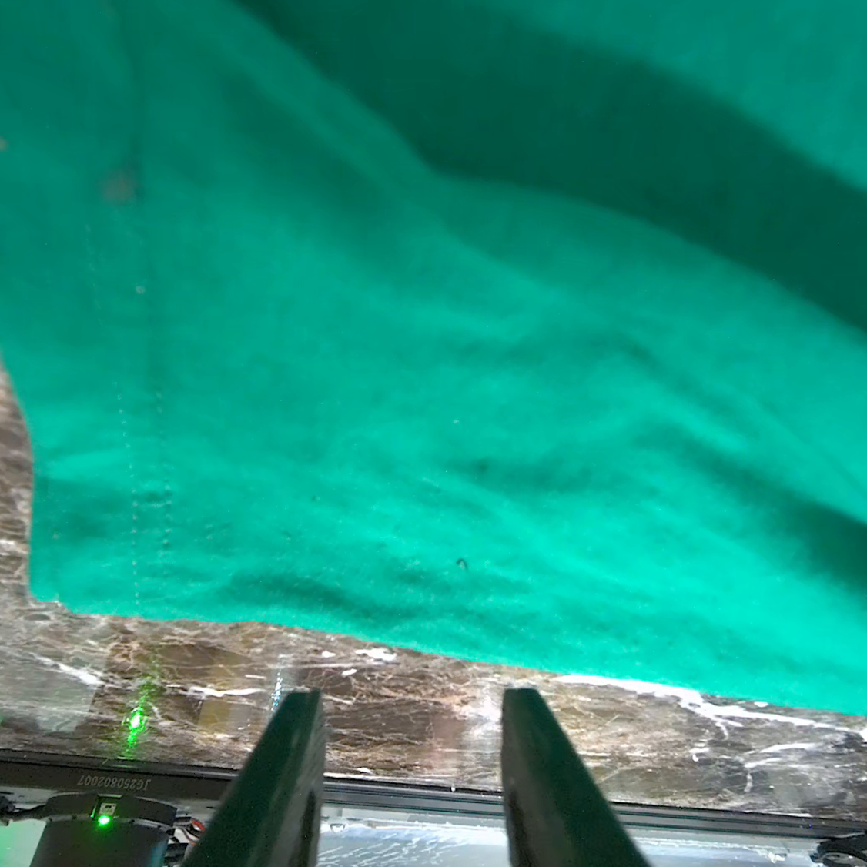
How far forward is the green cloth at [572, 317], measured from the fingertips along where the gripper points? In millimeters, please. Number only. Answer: 11
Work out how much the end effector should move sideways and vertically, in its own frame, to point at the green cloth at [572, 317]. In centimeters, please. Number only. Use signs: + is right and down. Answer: [2.3, -6.7]
